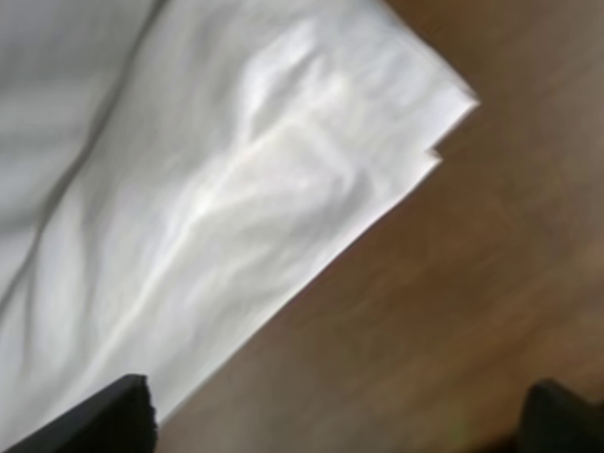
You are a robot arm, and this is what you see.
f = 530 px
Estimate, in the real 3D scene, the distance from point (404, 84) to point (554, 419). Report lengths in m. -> About 0.16 m, straight-line.
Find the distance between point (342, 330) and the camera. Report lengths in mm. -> 274 mm.
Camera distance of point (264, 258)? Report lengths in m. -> It's about 0.26 m away.
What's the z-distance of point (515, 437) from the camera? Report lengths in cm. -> That's 29 cm.
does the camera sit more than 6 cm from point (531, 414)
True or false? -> True.
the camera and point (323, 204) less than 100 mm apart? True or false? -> False.
